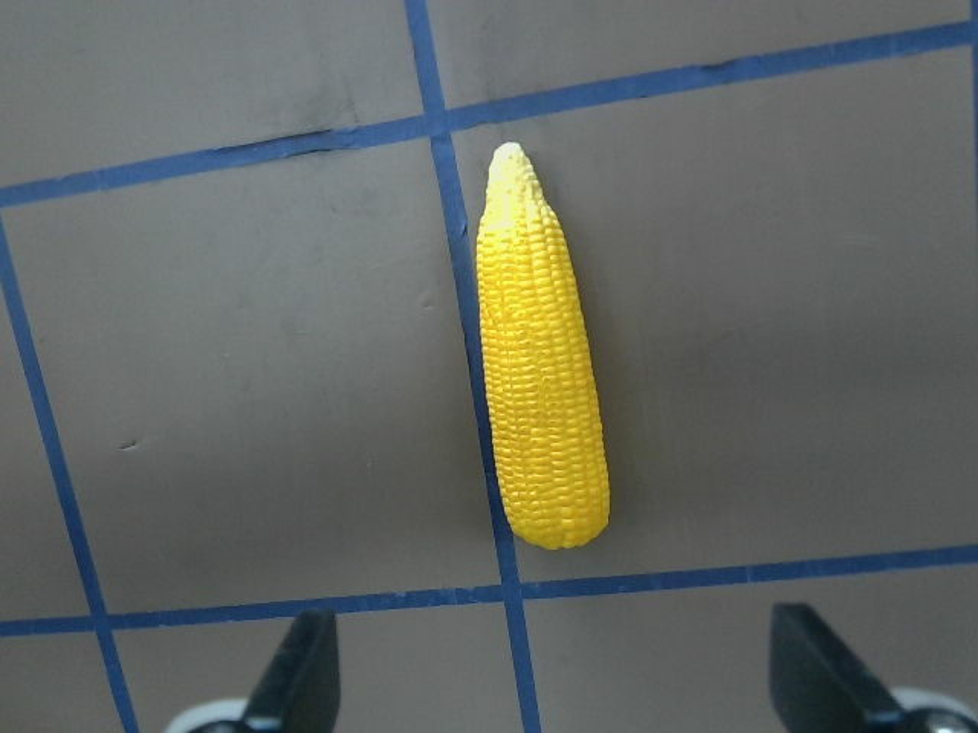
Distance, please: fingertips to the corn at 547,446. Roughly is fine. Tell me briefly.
0.15 metres.
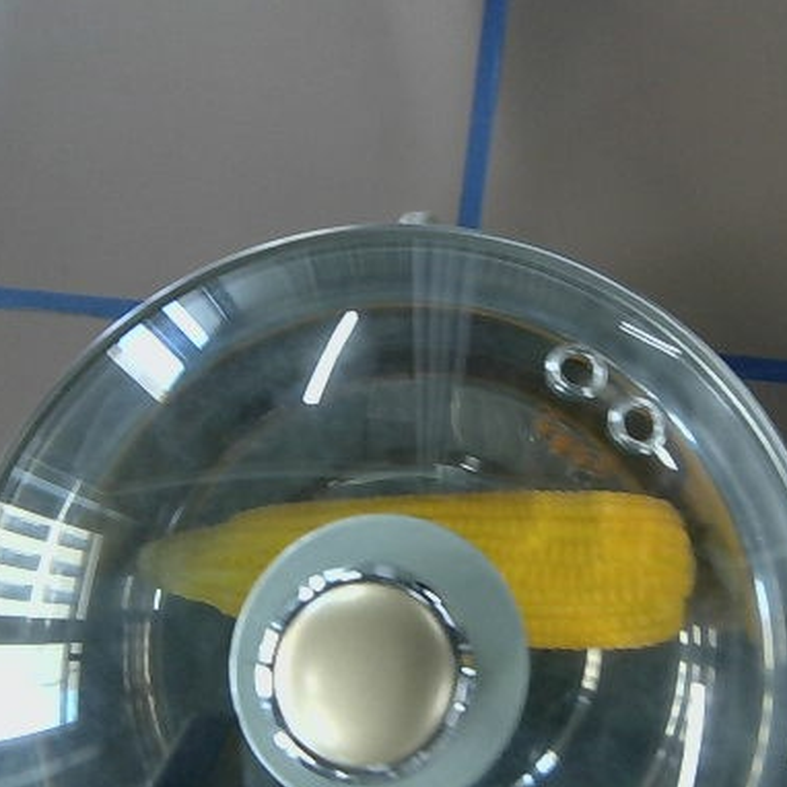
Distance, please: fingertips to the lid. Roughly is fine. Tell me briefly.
0.07 metres.
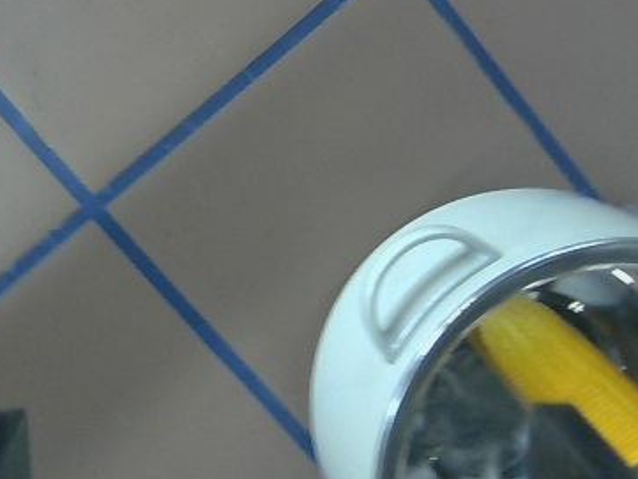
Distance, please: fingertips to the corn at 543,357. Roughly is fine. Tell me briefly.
0.32 metres.
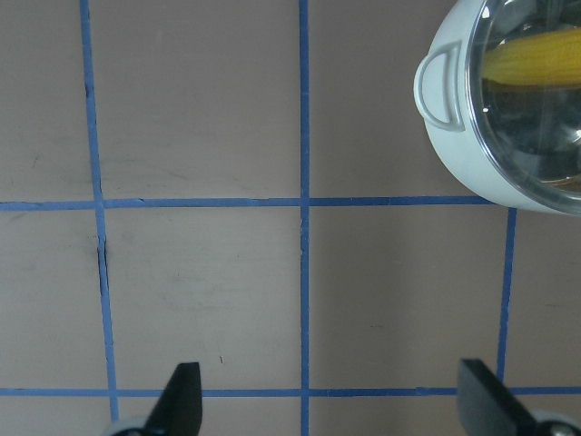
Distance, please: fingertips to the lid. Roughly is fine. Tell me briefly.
0.35 metres.
